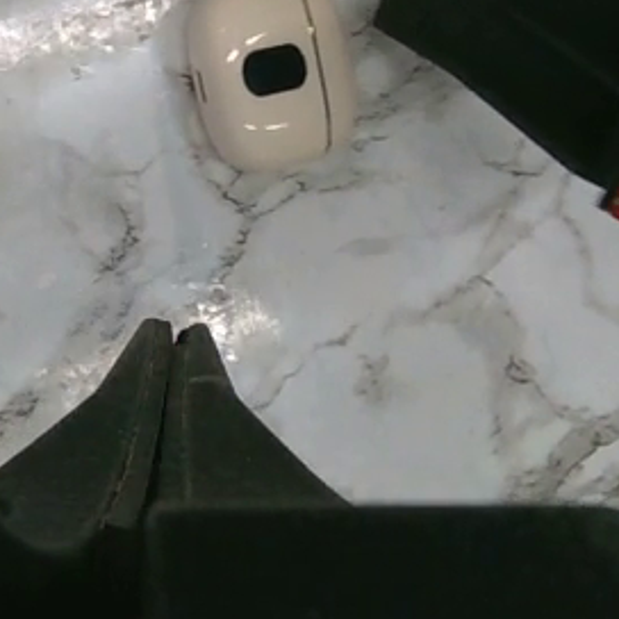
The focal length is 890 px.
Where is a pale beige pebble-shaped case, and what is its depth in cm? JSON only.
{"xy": [269, 60], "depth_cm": 23.4}
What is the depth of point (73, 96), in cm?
23.6
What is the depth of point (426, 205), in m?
0.29
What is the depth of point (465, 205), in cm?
29.5
